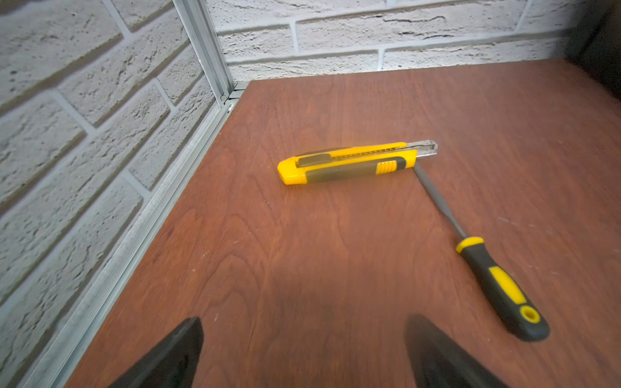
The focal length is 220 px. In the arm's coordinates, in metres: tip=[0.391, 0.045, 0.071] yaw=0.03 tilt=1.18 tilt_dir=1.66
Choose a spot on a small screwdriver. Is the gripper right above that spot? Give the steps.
Small screwdriver: pixel (525, 322)
Spot straight below the gripper: (321, 345)
Gap right in the image ≈ 0.116 m
Gap up in the image ≈ 0.005 m
Image right, in the arm's axes = (cos(yaw), sin(yaw)) = (cos(0.03), sin(0.03)) = (1.000, 0.030)
Image up, in the arm's axes = (-sin(yaw), cos(yaw)) = (-0.030, 1.000)
Move = gap right · image right + gap up · image up = 0.116 · (1.000, 0.030) + 0.005 · (-0.030, 1.000) = (0.116, 0.008) m
Target = tip + move = (0.391, 0.045) + (0.116, 0.008) = (0.507, 0.053) m
Length of the move = √(0.116² + 0.008²) = 0.116 m
Lined up (within 0.02 m)? 0.116 ≥ 0.02, so no
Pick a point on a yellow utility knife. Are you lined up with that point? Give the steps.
Yellow utility knife: pixel (333, 163)
Spot straight below the gripper: (321, 345)
Gap right in the image ≈ 0.021 m
Gap up in the image ≈ 0.141 m
Image right, in the arm's axes = (cos(yaw), sin(yaw)) = (cos(0.03), sin(0.03)) = (1.000, 0.030)
Image up, in the arm's axes = (-sin(yaw), cos(yaw)) = (-0.030, 1.000)
Move = gap right · image right + gap up · image up = 0.021 · (1.000, 0.030) + 0.141 · (-0.030, 1.000) = (0.017, 0.142) m
Target = tip + move = (0.391, 0.045) + (0.017, 0.142) = (0.408, 0.187) m
Length of the move = √(0.017² + 0.142²) = 0.143 m
Lined up (within 0.02 m)? 0.143 ≥ 0.02, so no
